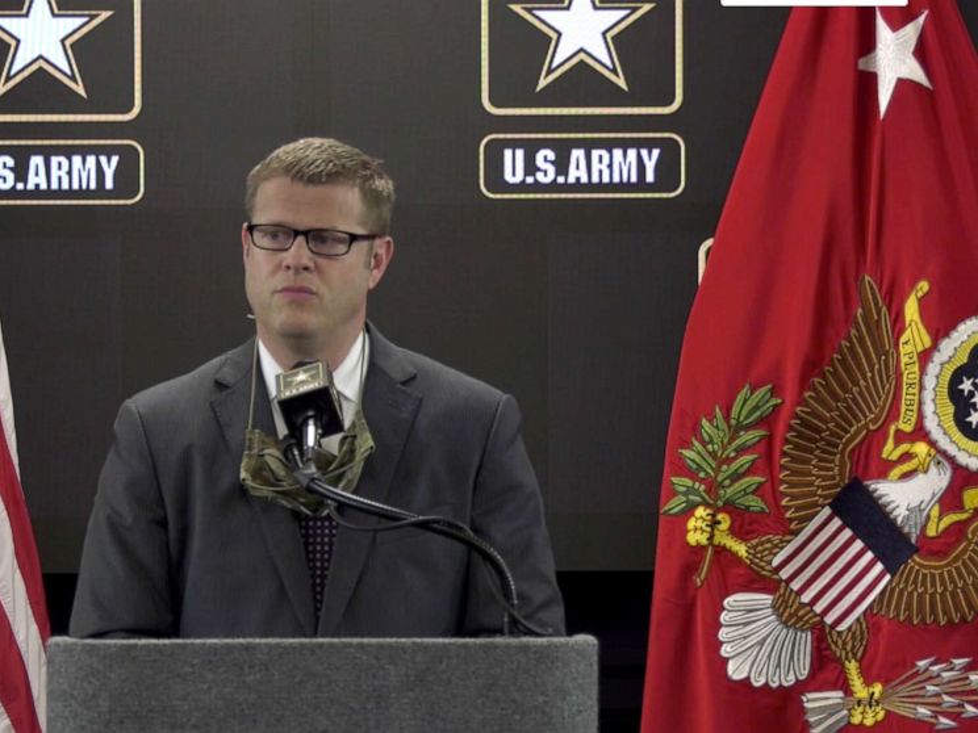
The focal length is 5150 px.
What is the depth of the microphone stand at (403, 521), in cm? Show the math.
Endpoints: (300, 464), (551, 634)
True size ≈ 27.3 cm
Apparent size = √((551 - 300)² + (634 - 464)²) = 303 px
Distance = focal length × true size / apparent size = 5150 × 27.3 / 303 = 464.0 cm
